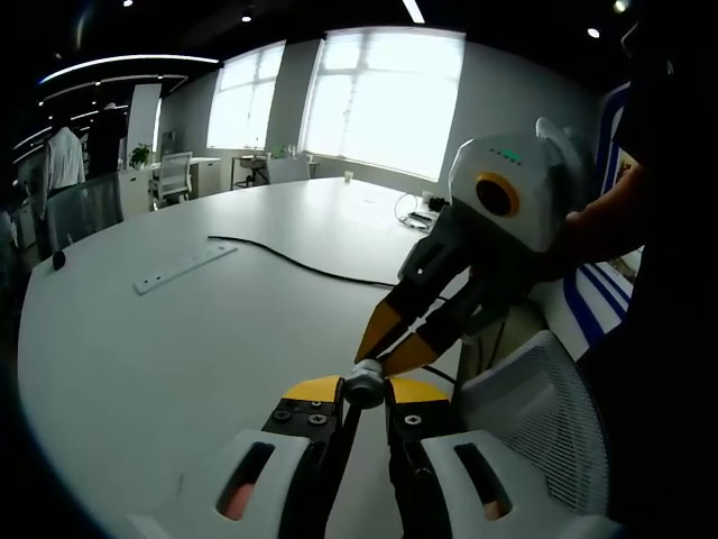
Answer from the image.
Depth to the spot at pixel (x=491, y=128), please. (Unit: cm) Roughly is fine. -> 164 cm.
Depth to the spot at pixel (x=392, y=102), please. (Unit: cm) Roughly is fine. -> 206 cm.
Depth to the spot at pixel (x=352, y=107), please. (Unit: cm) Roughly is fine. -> 224 cm.
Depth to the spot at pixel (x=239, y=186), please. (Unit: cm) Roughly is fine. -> 295 cm.
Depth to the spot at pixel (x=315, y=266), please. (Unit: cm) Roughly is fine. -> 55 cm.
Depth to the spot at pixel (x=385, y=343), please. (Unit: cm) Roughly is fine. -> 16 cm.
